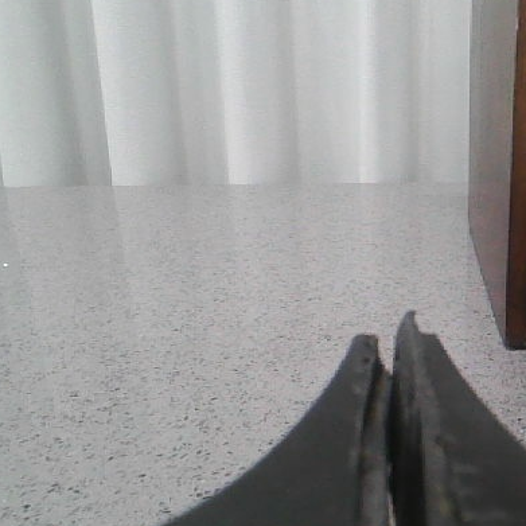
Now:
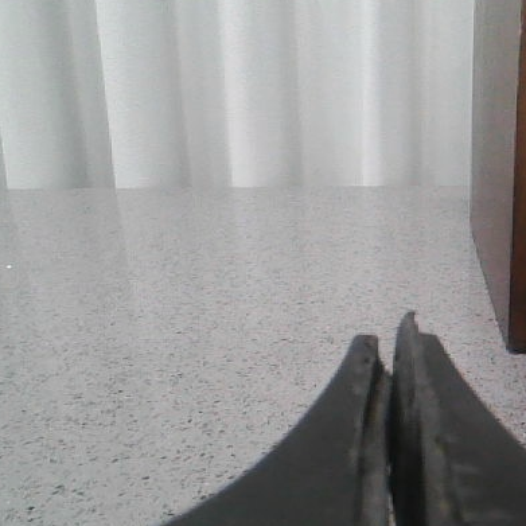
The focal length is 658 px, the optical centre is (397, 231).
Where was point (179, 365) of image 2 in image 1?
[176, 362]
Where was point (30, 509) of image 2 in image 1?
[26, 507]
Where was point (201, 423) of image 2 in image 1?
[197, 420]
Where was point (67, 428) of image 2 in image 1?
[64, 426]
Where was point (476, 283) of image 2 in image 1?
[474, 279]
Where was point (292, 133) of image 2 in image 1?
[289, 130]
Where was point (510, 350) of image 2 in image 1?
[507, 346]
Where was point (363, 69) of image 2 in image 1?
[360, 66]
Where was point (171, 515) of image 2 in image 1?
[167, 513]
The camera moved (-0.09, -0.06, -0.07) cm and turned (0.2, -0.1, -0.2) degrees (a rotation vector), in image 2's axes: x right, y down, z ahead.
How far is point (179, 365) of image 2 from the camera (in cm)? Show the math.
Same point in image 1: (176, 362)
Lens distortion: small
With the camera's turn undone = (176, 362) rotated by (-0.2, 0.1, 0.2) degrees = (177, 364)
Parallax in x = 177 − 179 = -2 px, too small to triangulate
Estimated depth ≈ 36.8 cm
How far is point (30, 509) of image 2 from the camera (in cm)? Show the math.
Same point in image 1: (26, 507)
Lens distortion: small
With the camera's turn undone = (26, 507) rotated by (-0.2, 0.1, 0.2) degrees = (26, 508)
Parallax in x = 26 − 30 = -4 px, too small to triangulate
Estimated depth ≈ 25.9 cm
